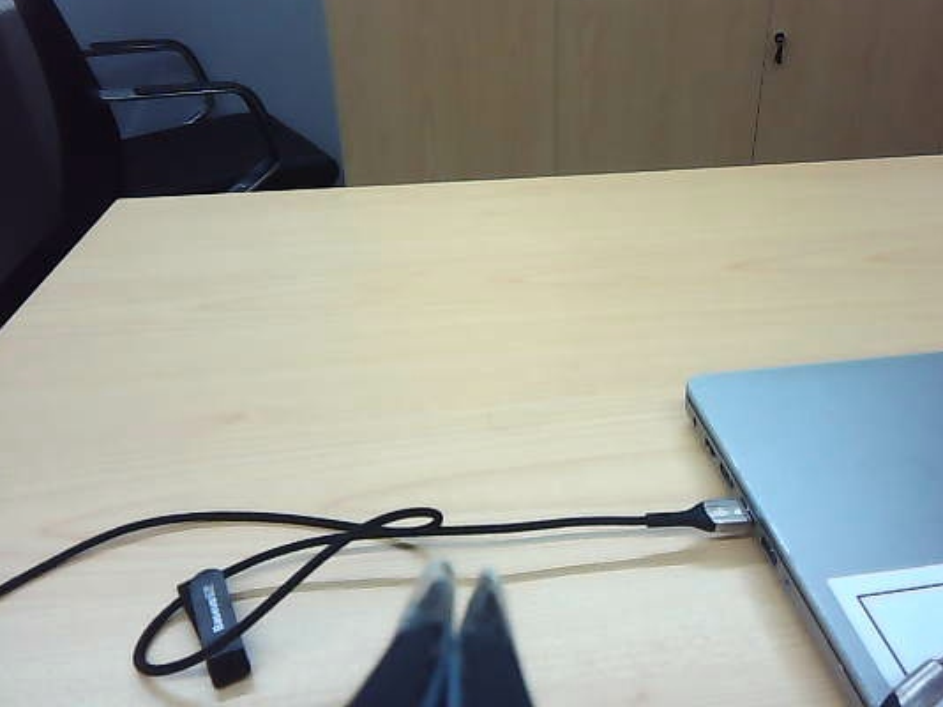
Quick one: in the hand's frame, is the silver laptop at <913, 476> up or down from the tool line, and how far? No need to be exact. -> Move 0.15 m down.
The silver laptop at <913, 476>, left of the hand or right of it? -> Confirmed: right.
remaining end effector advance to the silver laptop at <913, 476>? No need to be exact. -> Around 0.19 m forward.
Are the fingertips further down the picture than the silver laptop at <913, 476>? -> Yes.
